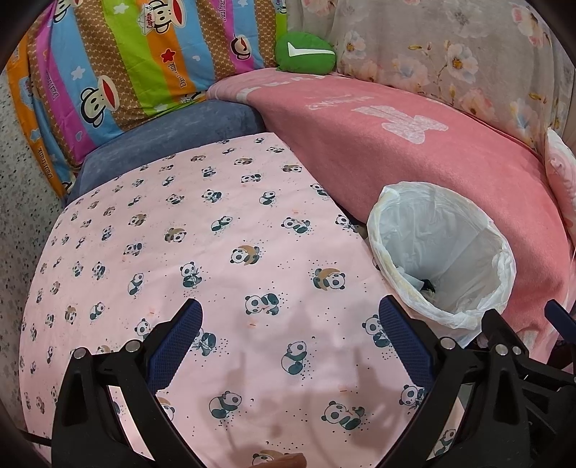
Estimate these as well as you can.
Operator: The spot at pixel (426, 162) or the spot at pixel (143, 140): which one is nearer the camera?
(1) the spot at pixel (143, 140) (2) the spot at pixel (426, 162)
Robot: 2
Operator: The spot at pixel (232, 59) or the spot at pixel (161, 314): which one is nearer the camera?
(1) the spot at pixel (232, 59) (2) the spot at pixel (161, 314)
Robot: 2
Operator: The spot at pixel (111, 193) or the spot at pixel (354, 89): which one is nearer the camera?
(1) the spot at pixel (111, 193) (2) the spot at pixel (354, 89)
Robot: 1
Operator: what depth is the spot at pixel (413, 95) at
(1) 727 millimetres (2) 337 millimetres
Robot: 1
